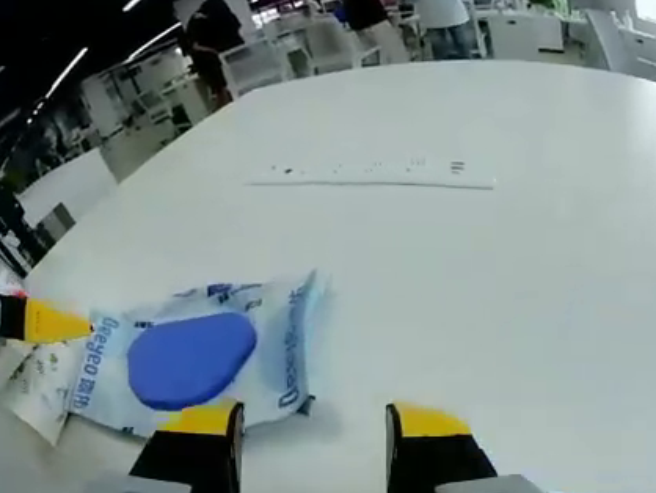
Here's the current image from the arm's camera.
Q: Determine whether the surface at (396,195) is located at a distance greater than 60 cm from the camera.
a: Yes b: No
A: b
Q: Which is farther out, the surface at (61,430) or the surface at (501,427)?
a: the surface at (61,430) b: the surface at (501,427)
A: a
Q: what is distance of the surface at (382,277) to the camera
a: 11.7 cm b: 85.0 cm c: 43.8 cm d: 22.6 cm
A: d
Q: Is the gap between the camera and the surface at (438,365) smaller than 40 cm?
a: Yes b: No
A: a
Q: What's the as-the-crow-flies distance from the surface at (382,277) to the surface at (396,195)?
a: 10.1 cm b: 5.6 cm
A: a
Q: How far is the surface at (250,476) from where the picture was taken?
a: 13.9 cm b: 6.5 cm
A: a
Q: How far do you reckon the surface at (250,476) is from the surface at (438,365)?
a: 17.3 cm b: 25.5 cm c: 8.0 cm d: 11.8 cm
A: d
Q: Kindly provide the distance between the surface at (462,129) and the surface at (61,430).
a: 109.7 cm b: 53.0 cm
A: b
